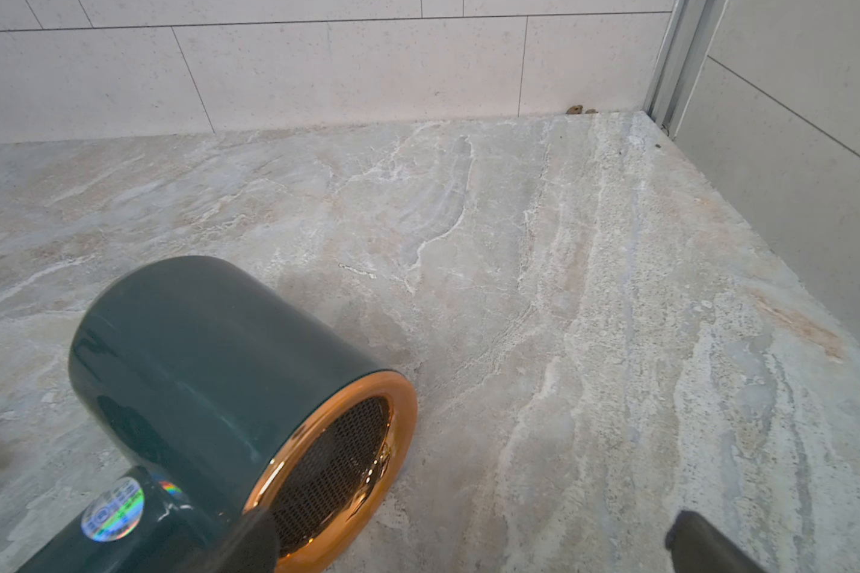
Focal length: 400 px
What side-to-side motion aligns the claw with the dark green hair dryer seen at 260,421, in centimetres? left: 5.9 centimetres
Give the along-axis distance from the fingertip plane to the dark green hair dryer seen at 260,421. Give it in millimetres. approximately 24 millimetres
